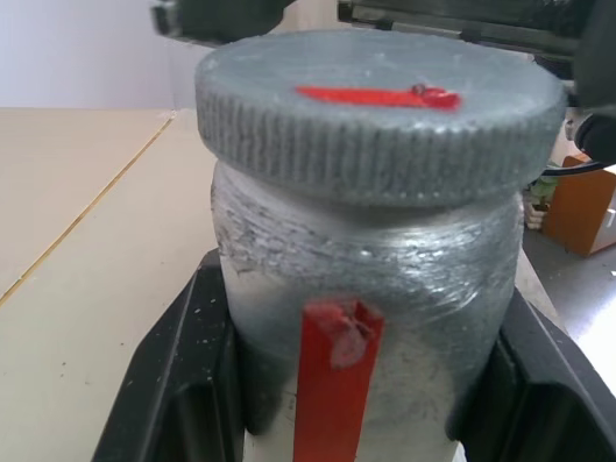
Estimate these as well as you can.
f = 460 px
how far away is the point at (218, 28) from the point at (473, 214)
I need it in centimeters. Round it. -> 5 centimeters
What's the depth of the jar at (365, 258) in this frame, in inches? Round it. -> 2 inches
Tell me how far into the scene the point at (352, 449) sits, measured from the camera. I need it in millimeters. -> 66 millimeters
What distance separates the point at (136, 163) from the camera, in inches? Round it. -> 19 inches
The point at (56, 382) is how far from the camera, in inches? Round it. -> 10 inches
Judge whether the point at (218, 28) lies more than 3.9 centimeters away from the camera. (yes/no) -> yes
